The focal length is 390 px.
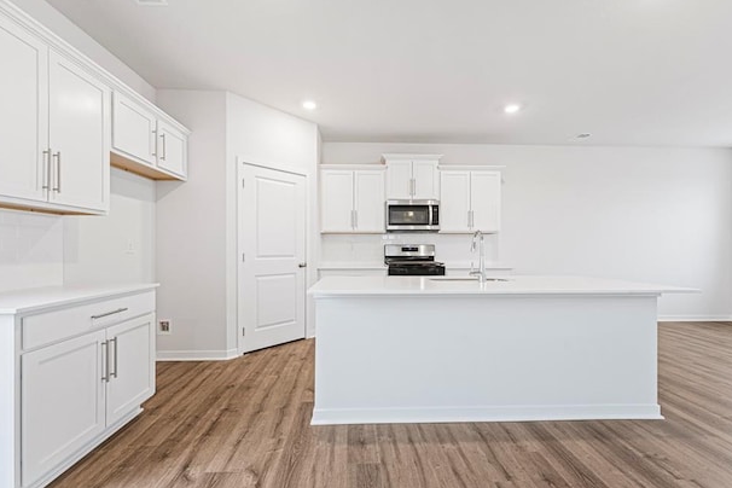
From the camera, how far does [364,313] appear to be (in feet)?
8.10

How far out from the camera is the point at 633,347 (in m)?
2.51

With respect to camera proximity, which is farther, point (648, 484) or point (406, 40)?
point (406, 40)

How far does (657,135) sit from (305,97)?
4682mm

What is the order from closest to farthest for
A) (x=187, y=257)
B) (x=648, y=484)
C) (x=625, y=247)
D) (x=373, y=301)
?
(x=648, y=484) → (x=373, y=301) → (x=187, y=257) → (x=625, y=247)

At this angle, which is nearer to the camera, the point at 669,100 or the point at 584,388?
the point at 584,388

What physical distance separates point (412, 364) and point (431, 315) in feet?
1.09

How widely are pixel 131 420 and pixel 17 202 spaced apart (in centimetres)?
146

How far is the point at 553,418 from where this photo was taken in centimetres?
247

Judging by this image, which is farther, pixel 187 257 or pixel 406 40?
pixel 187 257

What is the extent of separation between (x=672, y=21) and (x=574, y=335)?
2167 mm

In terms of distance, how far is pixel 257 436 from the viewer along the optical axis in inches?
89.5

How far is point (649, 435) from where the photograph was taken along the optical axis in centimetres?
226

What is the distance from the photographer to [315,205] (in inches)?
189

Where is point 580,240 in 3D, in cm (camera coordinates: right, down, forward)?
(318, -4, 568)

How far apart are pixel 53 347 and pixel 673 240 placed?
23.7 ft

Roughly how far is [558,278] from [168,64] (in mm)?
3666

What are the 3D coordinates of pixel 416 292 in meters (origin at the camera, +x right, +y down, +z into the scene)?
(0.31, 0.30, 2.39)

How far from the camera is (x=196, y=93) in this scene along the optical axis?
3834mm

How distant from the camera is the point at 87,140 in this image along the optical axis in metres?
2.36

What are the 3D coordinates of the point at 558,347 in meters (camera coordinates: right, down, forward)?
(1.25, 0.67, 2.49)

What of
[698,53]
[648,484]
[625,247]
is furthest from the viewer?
[625,247]

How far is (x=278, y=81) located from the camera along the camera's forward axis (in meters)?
3.55
